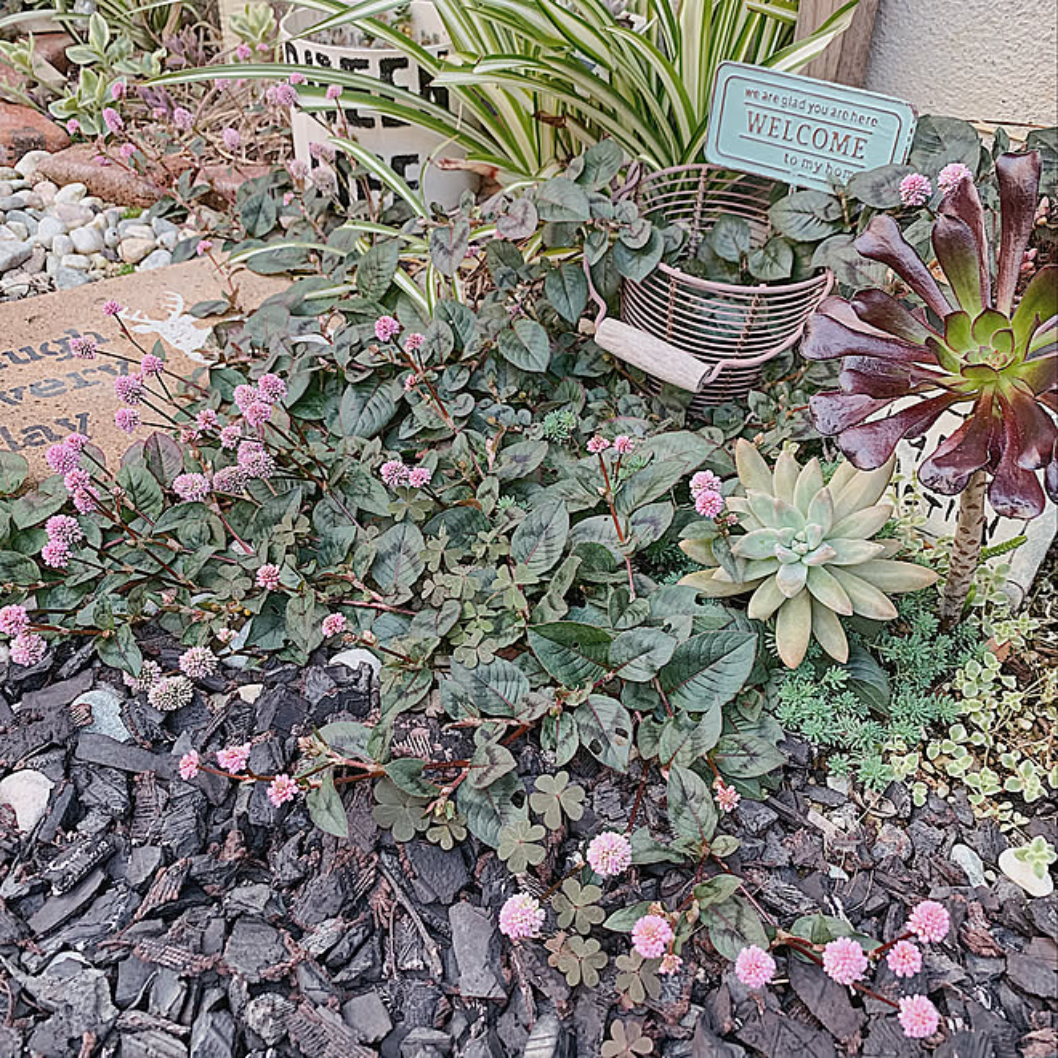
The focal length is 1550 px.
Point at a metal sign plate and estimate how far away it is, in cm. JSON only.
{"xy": [802, 127], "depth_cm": 95.5}
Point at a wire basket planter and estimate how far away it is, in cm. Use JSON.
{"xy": [706, 310], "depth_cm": 101.8}
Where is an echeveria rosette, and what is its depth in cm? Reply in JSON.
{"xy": [808, 552], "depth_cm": 82.0}
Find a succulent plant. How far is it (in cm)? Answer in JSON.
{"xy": [953, 363], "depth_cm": 77.3}
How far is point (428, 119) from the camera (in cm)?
122.8
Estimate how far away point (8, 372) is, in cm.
111.4
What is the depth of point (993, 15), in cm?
108.0
